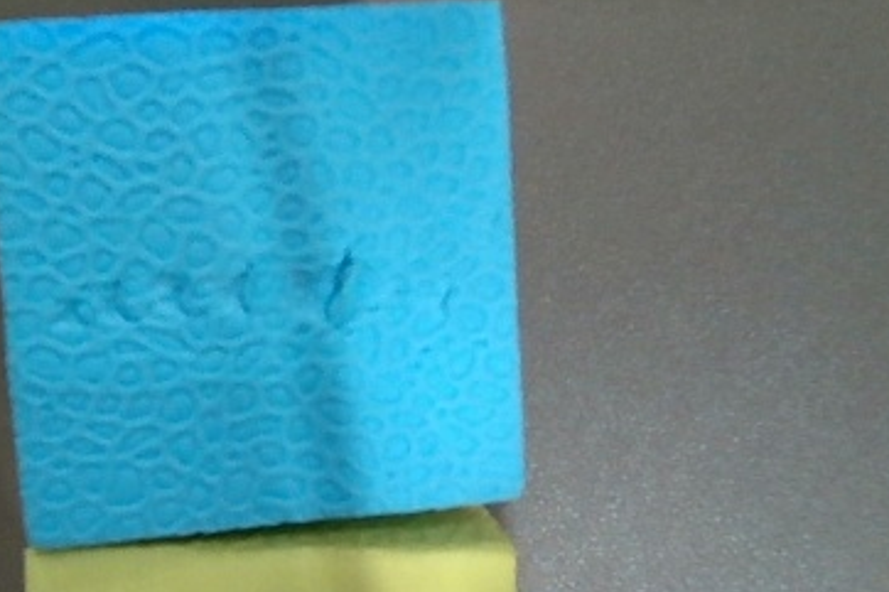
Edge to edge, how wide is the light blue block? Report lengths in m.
0.059 metres

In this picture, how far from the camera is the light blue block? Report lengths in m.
0.109 metres

